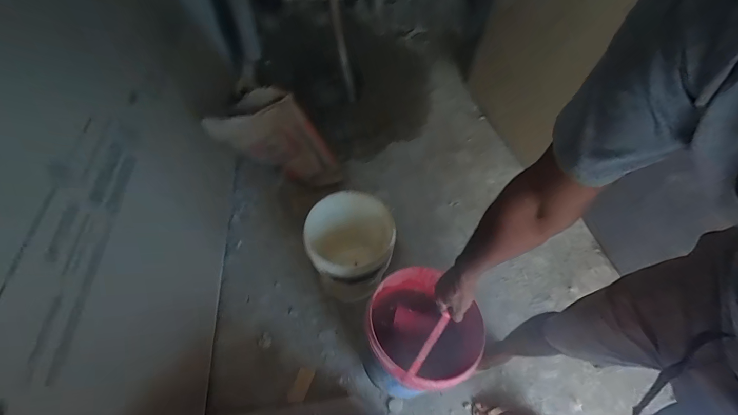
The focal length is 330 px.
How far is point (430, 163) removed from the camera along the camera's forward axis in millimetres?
1771

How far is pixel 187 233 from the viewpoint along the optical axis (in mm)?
1329

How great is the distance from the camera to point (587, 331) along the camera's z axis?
707mm

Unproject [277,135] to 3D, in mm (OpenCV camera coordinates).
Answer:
(-376, -294, 1360)

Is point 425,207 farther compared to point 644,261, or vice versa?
point 425,207

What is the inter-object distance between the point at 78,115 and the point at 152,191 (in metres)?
0.355

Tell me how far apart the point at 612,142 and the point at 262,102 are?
1.086 meters

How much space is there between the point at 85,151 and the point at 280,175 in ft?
2.245

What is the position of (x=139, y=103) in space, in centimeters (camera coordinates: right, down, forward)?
(-81.3, -36.8, 117.3)

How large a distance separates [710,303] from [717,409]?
0.450 ft

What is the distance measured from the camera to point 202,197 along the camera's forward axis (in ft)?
4.556

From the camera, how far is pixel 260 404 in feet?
3.515

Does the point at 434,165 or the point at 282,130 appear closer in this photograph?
the point at 282,130

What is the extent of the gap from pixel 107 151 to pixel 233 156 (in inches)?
16.88

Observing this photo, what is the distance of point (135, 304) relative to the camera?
1.135 m

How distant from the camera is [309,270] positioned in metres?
1.402

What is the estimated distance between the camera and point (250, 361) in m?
1.141

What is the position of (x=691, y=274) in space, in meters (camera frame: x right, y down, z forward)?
(0.494, 0.102, 0.509)

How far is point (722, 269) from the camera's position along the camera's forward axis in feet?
1.546

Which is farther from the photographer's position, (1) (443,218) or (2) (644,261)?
(1) (443,218)

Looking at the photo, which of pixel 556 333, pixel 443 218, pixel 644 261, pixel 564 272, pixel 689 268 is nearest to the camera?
pixel 689 268

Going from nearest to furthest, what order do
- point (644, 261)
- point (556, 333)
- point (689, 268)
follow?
point (689, 268)
point (556, 333)
point (644, 261)

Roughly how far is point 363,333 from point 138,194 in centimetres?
95.8
